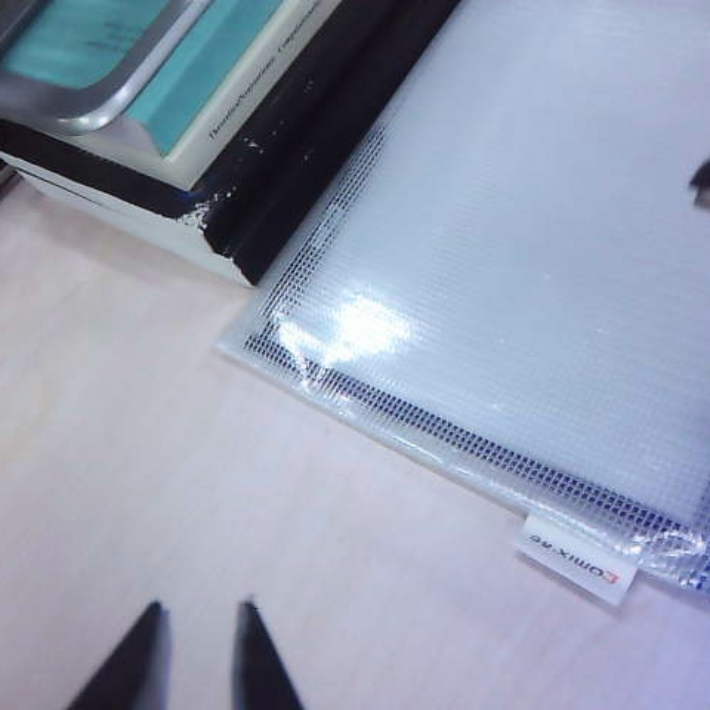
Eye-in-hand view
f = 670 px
Tell me the distance from the viewpoint to the white tag near column 598, row 570. (Unit: millimeters)
~246 millimeters

Need the left-right offset of the white tag near column 598, row 570 wrt the fingertips. (Unit: millimeters)
129 millimeters to the right

